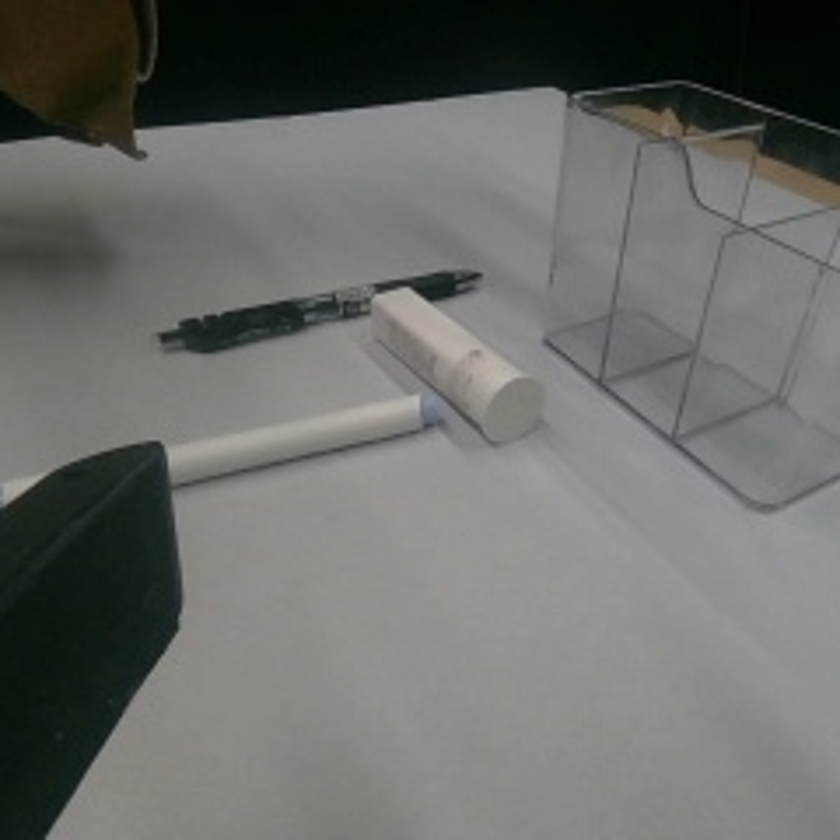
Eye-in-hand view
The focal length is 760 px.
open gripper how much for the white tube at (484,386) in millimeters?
Roughly 23 millimetres.

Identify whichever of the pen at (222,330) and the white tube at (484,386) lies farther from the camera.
The pen.

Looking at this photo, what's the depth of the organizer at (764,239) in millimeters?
Roughly 213 millimetres.

